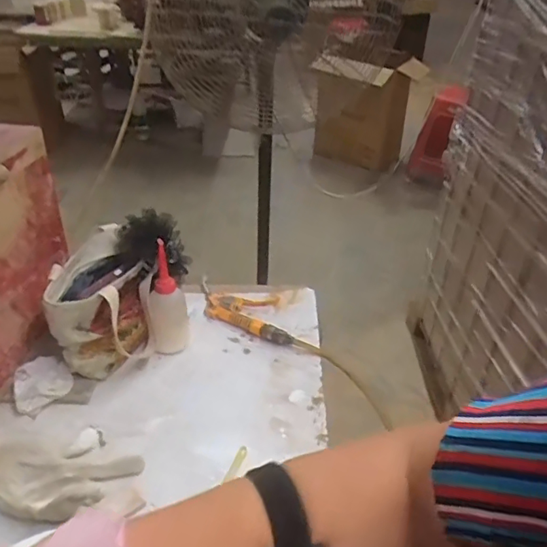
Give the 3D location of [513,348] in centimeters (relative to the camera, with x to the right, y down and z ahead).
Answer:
(51.8, 16.1, 110.5)

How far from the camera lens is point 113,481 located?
0.58 meters

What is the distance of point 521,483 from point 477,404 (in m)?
0.05

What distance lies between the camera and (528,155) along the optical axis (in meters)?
1.03

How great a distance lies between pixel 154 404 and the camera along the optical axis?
0.70m

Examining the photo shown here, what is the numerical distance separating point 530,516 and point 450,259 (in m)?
1.24

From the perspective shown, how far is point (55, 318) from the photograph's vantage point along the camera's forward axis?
2.167 ft

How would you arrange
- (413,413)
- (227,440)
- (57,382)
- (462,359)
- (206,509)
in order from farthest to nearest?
1. (413,413)
2. (462,359)
3. (57,382)
4. (227,440)
5. (206,509)

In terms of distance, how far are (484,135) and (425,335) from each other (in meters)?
0.64

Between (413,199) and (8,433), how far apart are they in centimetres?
229.4

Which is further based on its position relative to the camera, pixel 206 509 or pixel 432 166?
pixel 432 166

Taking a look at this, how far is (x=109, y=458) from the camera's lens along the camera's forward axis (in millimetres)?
620

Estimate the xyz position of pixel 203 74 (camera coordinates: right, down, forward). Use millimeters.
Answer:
(-365, -1039, 2687)

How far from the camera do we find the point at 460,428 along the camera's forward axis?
0.889 feet

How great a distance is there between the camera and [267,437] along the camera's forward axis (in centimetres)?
65.9

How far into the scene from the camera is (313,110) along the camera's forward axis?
99.87 inches

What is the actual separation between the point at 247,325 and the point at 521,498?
0.62m

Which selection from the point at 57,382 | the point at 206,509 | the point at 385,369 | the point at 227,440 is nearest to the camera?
the point at 206,509

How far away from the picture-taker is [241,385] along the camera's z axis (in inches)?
29.07

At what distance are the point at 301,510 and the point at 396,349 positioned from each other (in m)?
1.68

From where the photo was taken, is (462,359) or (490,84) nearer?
(490,84)

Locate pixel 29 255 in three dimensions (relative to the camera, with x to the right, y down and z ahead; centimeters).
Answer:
(-34.9, -2.6, 73.5)

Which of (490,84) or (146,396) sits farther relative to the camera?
(490,84)
